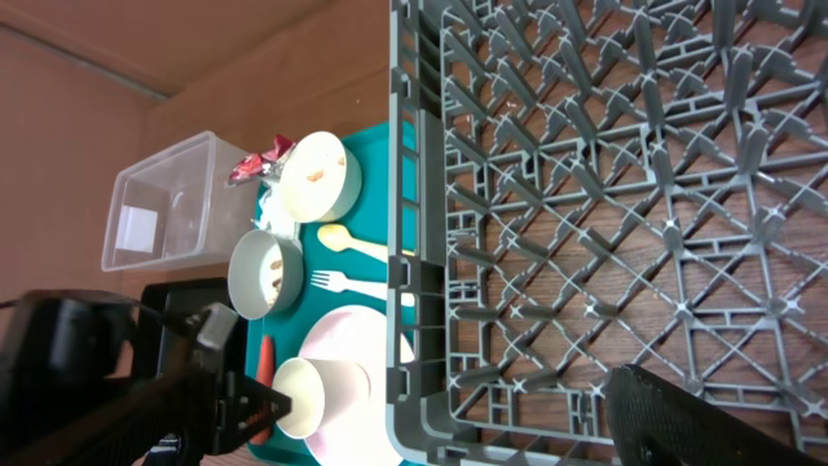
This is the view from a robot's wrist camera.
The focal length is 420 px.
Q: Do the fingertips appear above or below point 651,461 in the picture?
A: above
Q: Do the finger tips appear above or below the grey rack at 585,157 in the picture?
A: below
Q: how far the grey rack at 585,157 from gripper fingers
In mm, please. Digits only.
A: 343
